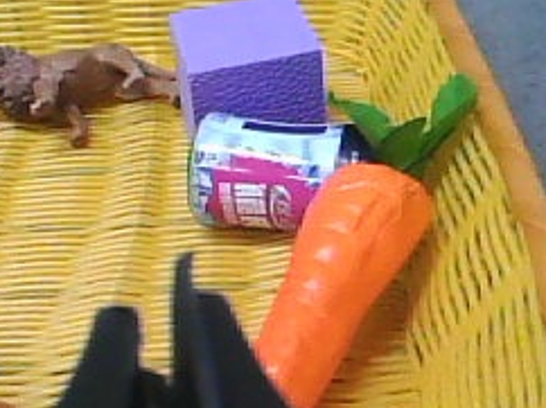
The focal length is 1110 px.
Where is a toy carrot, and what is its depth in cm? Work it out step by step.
Position in the image: (368, 215)
Opposite edges: (305, 217), (408, 256)
Size in the image = √((408 − 305)² + (256 − 217)²) = 110 px
True size ≈ 3.8 cm
Depth = focal length × true size / size in the image = 1110 × 3.8 / 110 = 38.3 cm
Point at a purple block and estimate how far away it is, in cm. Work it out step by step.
Position in the image: (249, 52)
Opposite edges: (178, 73), (324, 55)
Size in the image = √((324 − 178)² + (73 − 55)²) = 147 px
True size ≈ 6.3 cm
Depth = focal length × true size / size in the image = 1110 × 6.3 / 147 = 47.6 cm
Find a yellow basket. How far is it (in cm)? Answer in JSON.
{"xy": [474, 384], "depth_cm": 33.5}
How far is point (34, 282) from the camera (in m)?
0.449
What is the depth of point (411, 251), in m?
0.390
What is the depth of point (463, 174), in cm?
40.8
